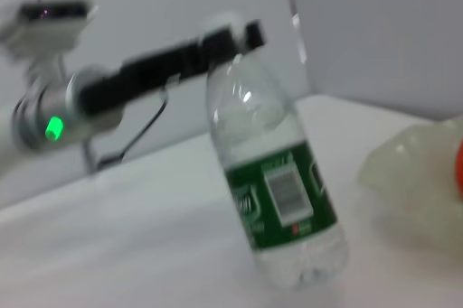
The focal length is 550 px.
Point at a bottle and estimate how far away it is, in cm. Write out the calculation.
Pixel: (295, 233)
Opposite edges: (223, 167), (304, 135)
Size in pixels = √((304 − 223)² + (167 − 135)²) = 87 px
Physical size ≈ 6.4 cm
Distance = focal length × physical size / size in pixels = 550 × 6.4 / 87 = 40.5 cm
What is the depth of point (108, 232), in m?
0.659
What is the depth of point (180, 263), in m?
0.545
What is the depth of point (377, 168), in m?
0.509
